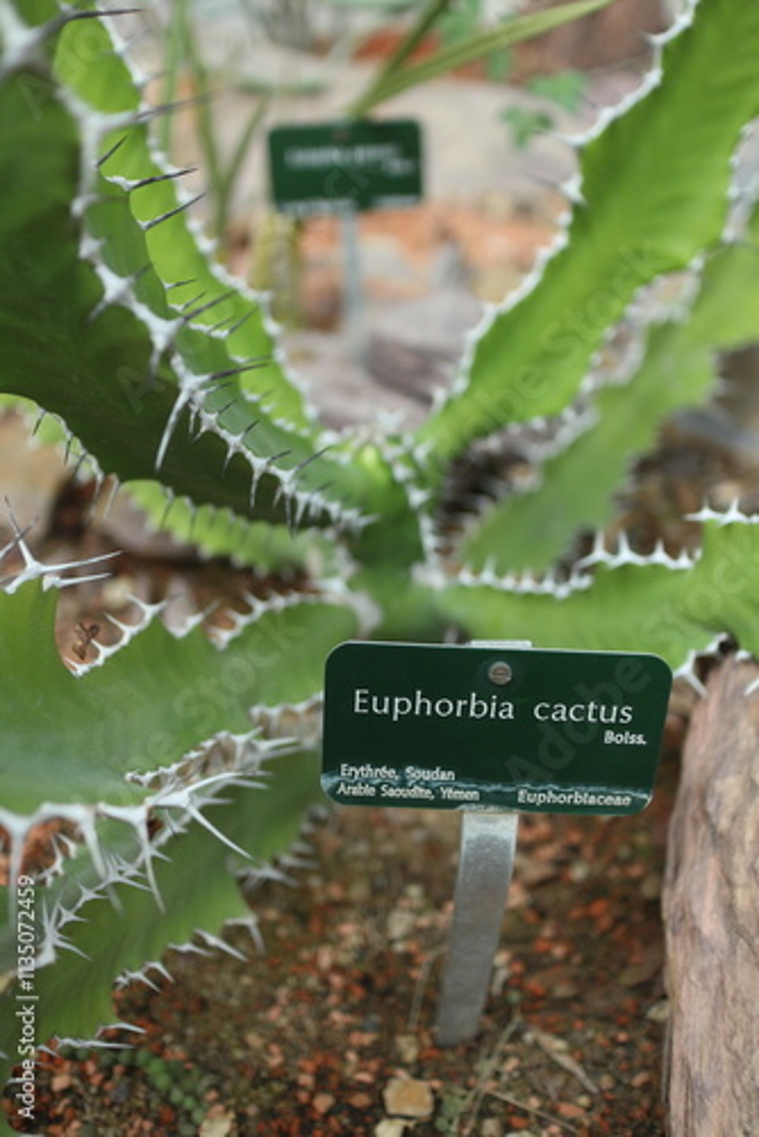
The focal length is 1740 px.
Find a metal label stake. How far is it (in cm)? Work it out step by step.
Position in the image: (476, 899)
Endpoints: (453, 1044), (512, 640)
Size in the image = sqrt((512 - 453)**2 + (1044 - 640)**2) = 408 px
Real size ~ 12.0 cm
Distance = focal length * real size / size in the image = 1740 * 12.0 / 408 = 51.2 cm
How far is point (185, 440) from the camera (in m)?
0.47
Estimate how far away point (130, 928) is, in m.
0.49
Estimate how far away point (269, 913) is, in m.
0.58
